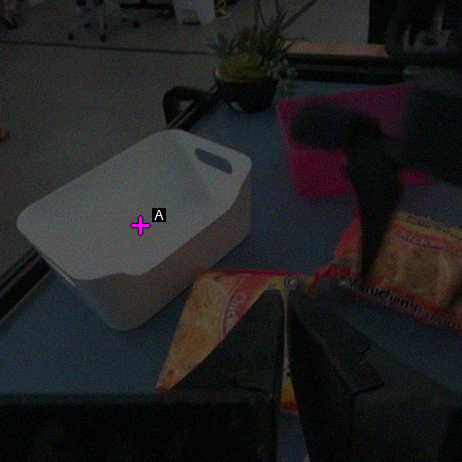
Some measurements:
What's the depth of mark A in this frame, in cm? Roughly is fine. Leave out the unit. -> 46
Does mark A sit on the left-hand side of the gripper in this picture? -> Yep
